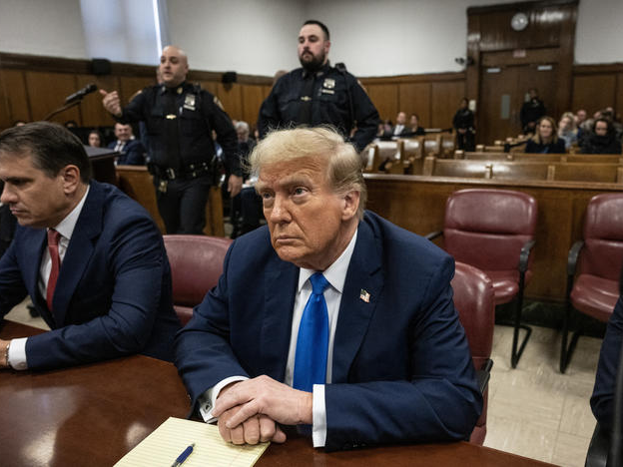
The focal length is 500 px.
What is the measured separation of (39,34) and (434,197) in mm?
8031

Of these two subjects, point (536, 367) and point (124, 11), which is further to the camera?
point (124, 11)

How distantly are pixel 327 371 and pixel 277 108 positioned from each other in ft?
8.92

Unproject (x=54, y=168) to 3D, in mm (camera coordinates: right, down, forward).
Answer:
(-773, -196, 1494)

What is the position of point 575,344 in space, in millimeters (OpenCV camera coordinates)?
(1595, 673, 3002)

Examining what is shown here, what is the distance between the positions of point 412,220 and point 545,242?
2.94 ft

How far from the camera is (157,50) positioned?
10.4 metres

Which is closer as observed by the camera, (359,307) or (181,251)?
(359,307)

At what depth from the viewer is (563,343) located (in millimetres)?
2699

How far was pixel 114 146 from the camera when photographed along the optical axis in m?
7.29

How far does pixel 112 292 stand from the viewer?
1568 mm

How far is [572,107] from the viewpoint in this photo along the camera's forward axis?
38.1ft

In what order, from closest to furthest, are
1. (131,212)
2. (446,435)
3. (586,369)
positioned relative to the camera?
(446,435) → (131,212) → (586,369)

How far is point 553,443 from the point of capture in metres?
2.11

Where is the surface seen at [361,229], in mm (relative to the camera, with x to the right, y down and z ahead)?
(126, -11, 1241)

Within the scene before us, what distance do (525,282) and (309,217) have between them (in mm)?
2128

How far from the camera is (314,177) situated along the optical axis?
110cm

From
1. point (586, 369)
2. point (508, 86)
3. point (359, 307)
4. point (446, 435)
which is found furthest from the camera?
point (508, 86)

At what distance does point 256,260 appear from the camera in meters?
1.27

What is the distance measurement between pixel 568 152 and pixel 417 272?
7.10 metres

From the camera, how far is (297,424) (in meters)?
0.98

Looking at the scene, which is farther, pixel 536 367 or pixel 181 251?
pixel 536 367

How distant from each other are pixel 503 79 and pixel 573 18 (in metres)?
1.87
